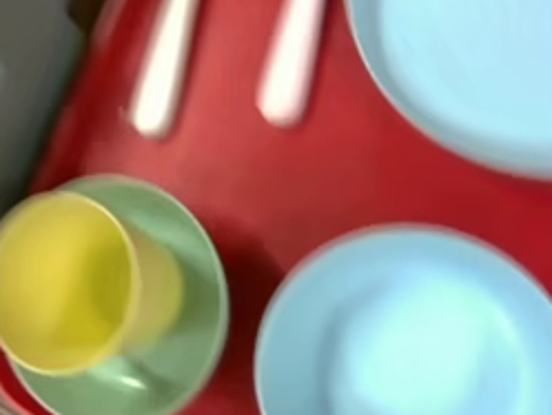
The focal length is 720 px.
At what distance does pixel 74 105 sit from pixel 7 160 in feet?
0.158

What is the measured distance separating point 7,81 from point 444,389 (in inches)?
10.12

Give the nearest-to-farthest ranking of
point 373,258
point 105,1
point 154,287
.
point 154,287
point 373,258
point 105,1

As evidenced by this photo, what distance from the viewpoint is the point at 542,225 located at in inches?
13.29

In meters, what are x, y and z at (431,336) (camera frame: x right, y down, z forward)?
(0.065, 0.057, 0.338)

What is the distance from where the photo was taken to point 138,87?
0.385 meters

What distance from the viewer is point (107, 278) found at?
1.094 feet

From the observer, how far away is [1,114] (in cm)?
36.1

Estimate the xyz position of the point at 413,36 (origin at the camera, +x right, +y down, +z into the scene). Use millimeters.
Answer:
(61, -79, 356)

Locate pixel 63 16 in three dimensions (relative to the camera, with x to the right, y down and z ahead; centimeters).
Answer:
(-11.6, -10.5, 37.9)

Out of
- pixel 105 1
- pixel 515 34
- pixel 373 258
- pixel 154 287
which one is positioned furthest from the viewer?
pixel 105 1

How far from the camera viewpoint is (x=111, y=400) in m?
0.326

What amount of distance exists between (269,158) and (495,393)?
14.5 centimetres

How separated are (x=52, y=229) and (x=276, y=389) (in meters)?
0.119

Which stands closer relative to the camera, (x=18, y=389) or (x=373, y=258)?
(x=373, y=258)

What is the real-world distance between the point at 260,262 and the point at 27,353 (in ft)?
0.407

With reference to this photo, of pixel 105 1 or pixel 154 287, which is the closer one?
pixel 154 287

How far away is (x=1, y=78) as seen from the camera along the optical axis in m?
0.353

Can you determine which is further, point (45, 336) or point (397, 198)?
point (397, 198)

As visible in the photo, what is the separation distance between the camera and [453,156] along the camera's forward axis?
0.348 m

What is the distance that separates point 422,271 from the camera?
0.335m

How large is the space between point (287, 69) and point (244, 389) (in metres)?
0.158

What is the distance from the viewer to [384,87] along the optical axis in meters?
0.342
